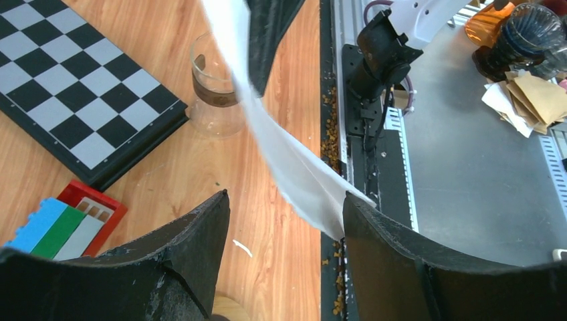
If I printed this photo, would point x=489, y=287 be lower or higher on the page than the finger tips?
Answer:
Lower
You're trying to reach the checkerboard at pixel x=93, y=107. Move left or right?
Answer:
Left
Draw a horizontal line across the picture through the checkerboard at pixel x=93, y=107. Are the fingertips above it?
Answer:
No
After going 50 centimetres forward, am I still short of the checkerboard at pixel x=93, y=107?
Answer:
No
